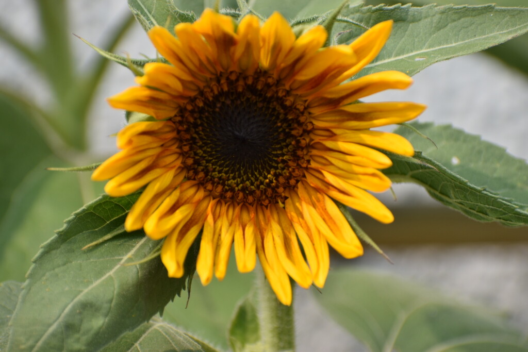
Straight-line distance, the yellow petal at (367, 115) to the dark flower center at (244, 138): 7.2 centimeters.
Straight-line distance, the spot at pixel (482, 30) to the green sepal at (122, 60): 16.3 centimeters.
Straight-line distance, the spot at pixel (235, 107) to the spot at pixel (334, 230): 8.3 centimeters.
